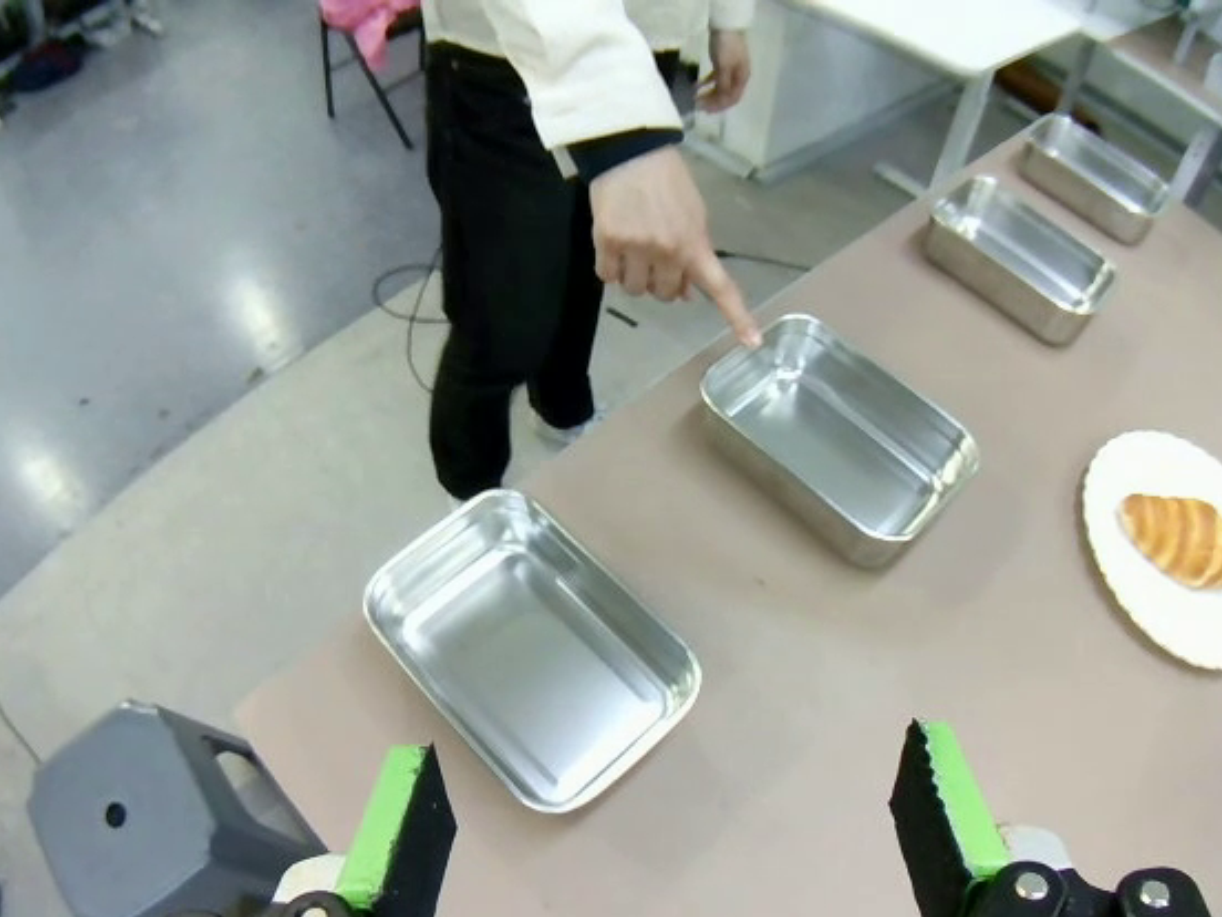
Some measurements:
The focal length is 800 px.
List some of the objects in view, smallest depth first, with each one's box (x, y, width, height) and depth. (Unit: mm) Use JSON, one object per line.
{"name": "rectangular metal tray", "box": [365, 490, 337, 323], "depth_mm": 497}
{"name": "rectangular metal tray", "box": [702, 315, 276, 252], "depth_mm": 595}
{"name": "rectangular metal tray", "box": [925, 175, 191, 171], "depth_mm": 734}
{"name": "rectangular metal tray", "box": [1021, 115, 148, 129], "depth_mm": 745}

